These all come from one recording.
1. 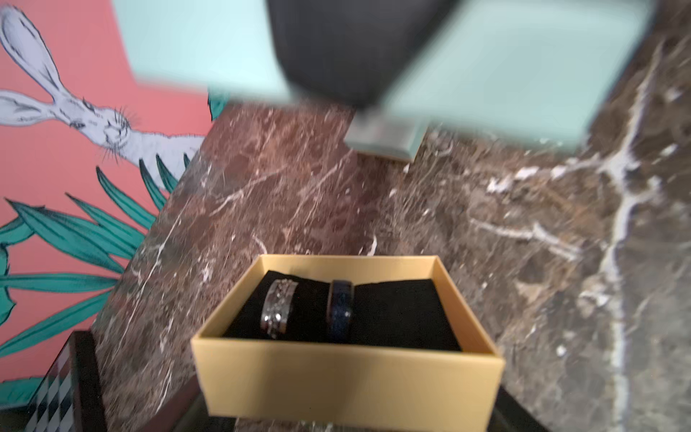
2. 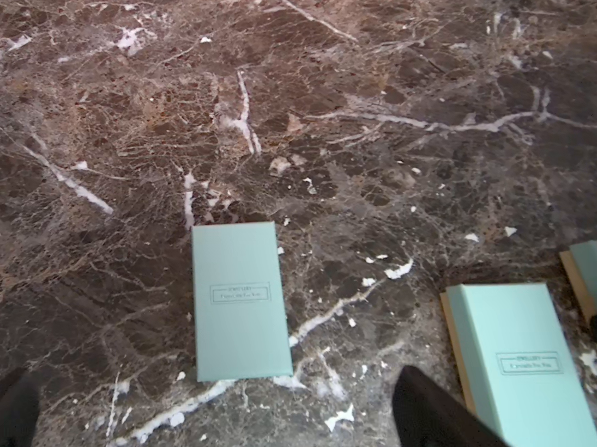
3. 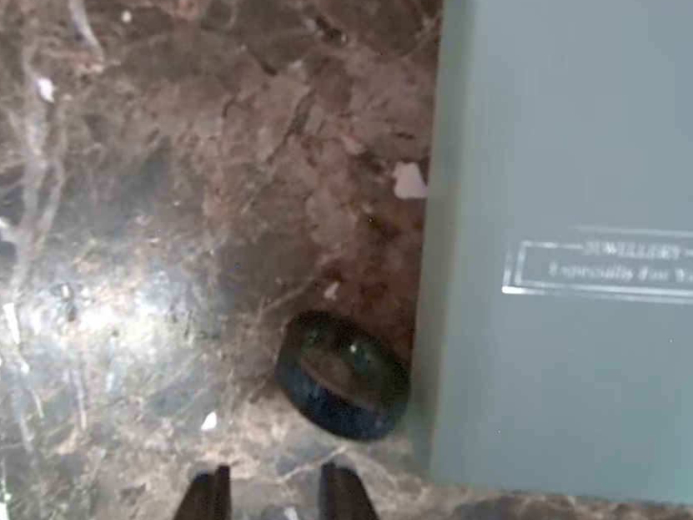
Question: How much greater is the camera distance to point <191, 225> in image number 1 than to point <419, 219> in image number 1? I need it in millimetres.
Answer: Approx. 199 millimetres

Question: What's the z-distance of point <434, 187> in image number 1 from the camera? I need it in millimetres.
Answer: Approx. 233 millimetres

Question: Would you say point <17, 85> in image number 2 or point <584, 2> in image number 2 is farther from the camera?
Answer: Point <584, 2> in image number 2

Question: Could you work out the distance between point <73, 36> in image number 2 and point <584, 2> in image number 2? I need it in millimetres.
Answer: Approx. 460 millimetres

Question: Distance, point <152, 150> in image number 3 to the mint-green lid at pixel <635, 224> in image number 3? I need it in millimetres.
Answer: Approx. 78 millimetres

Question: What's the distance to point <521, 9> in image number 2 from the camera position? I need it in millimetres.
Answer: Approx. 369 millimetres

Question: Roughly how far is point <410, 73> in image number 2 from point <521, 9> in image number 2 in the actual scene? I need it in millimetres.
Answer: Approx. 134 millimetres

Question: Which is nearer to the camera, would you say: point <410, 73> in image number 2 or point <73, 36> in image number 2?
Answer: Point <73, 36> in image number 2

